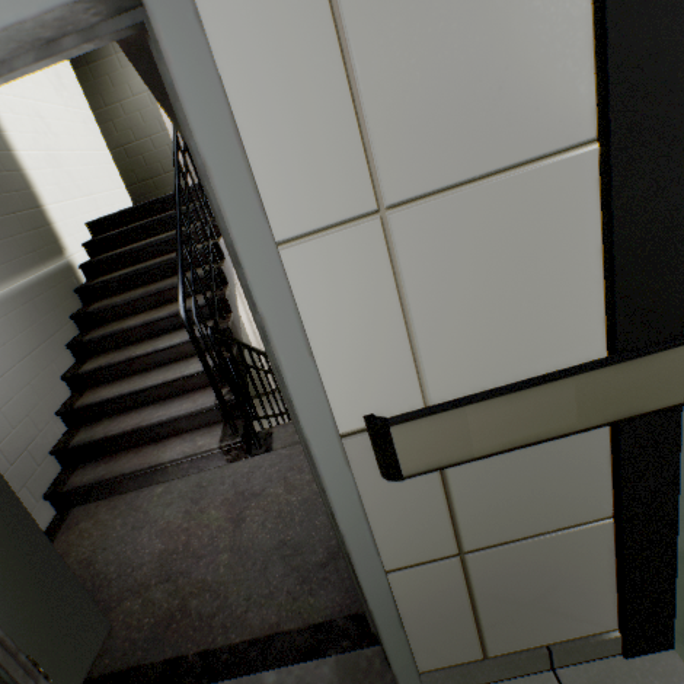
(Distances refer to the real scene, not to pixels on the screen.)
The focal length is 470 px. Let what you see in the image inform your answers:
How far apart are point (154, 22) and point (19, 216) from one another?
13.0 feet

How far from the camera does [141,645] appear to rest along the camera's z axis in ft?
6.59

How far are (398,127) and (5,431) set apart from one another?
129 inches

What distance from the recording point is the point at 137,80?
6088mm

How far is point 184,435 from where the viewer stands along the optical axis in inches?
131

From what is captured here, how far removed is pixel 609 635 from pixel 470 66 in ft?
5.63

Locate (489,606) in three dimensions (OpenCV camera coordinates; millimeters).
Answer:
(454, 827, 1461)

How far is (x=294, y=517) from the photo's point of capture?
2527 millimetres

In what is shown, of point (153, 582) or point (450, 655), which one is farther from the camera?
point (153, 582)

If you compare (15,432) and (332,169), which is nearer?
(332,169)

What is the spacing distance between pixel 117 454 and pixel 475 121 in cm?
334

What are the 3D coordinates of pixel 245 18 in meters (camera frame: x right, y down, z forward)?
(-0.17, -0.56, 0.83)

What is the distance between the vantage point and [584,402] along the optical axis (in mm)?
1144

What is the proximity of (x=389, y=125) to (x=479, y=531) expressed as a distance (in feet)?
3.55

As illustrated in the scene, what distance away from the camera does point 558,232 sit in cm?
104

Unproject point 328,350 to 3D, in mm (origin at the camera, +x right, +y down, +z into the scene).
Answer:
(-36, 21, 1077)

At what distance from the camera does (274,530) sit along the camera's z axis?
247cm

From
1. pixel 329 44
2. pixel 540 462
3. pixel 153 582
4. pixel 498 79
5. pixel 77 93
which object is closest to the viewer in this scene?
pixel 329 44

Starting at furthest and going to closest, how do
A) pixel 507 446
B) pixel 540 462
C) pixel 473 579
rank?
1. pixel 473 579
2. pixel 540 462
3. pixel 507 446

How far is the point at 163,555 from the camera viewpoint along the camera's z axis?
2.50 metres

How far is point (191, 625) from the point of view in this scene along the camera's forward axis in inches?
80.6

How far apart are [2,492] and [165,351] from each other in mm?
2076

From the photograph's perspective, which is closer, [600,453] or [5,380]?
[600,453]
